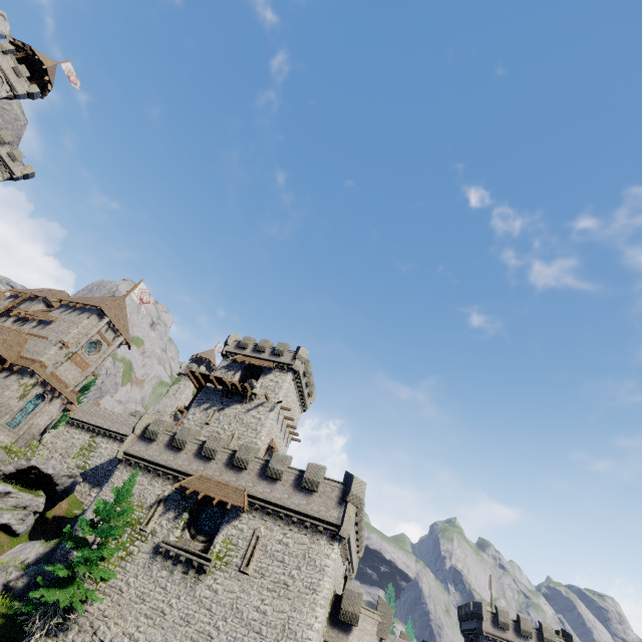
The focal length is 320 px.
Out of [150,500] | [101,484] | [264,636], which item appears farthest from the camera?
[101,484]

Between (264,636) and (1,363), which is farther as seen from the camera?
(1,363)

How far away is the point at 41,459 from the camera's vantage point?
2988 centimetres

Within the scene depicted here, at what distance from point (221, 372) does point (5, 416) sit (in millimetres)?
20191

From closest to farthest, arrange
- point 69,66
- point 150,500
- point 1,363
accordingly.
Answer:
point 150,500, point 1,363, point 69,66

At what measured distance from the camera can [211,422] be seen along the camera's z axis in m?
35.6

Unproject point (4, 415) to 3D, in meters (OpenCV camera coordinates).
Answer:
(-29.70, 8.90, 30.12)

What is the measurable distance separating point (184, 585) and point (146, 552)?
3.80 meters

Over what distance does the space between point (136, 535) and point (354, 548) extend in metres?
19.8

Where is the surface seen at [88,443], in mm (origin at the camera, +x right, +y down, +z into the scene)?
(-31718, 16784, 43844)

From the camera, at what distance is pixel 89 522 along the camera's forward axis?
65.5ft

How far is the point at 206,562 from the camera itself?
71.4 feet

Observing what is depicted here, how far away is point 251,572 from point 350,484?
341 inches

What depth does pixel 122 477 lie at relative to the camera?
26.8 metres

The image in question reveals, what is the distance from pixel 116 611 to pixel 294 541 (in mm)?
11919

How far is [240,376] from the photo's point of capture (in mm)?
40344

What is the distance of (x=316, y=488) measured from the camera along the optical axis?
24.1m

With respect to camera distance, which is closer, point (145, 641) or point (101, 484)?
point (145, 641)

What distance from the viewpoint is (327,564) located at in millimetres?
21469

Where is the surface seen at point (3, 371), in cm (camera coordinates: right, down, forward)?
(-3177, 507, 3212)

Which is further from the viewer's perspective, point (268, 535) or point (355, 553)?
point (355, 553)

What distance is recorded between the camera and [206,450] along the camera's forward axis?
26.9 meters

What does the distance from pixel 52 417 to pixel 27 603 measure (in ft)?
70.7
